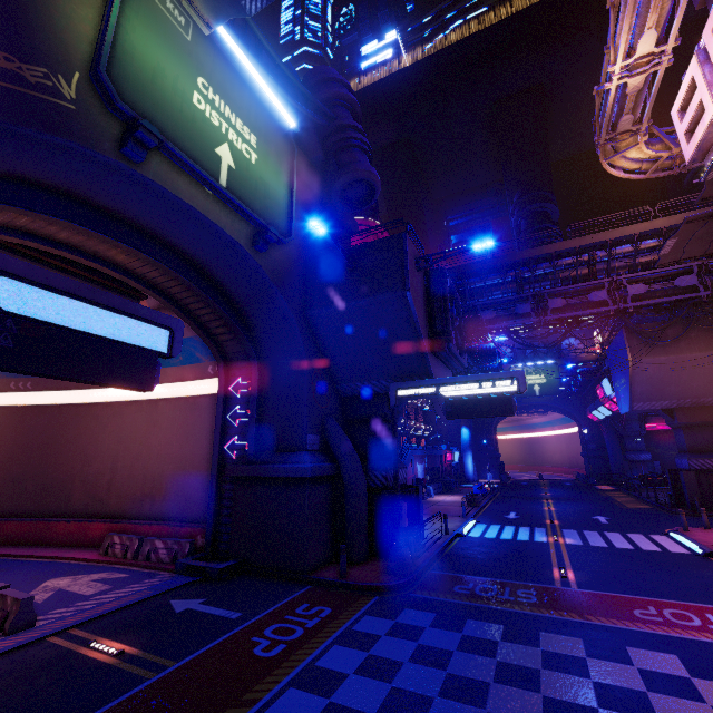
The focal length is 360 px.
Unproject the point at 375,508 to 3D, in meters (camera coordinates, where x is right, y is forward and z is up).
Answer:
(0.88, 16.12, -6.88)

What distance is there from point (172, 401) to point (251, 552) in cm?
955

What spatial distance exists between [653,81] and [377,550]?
87.4 m

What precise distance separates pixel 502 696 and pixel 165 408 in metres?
19.0

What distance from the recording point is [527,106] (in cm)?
6575

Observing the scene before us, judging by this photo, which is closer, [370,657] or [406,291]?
[370,657]

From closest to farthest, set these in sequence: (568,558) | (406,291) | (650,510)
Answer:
(406,291) < (568,558) < (650,510)

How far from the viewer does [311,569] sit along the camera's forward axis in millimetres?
13664

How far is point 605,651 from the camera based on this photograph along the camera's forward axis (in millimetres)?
8305

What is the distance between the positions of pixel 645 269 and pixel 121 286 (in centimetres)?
3248

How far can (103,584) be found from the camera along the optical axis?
13.3 metres

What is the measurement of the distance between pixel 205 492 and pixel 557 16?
284 feet

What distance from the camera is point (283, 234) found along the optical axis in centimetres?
1458

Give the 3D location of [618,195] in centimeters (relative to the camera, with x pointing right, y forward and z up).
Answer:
(5409, 7350, 3319)

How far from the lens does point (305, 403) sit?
1562cm

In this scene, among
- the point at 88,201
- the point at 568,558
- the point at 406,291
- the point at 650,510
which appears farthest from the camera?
the point at 650,510

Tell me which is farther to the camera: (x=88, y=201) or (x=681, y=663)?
(x=88, y=201)

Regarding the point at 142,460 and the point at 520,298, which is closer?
the point at 142,460

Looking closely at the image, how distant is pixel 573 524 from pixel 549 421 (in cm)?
5603

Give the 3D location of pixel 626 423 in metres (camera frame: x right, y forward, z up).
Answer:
(37.72, 49.78, -9.41)

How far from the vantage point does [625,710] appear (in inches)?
253

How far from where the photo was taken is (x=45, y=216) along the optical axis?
9914mm

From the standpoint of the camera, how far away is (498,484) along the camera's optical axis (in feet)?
168
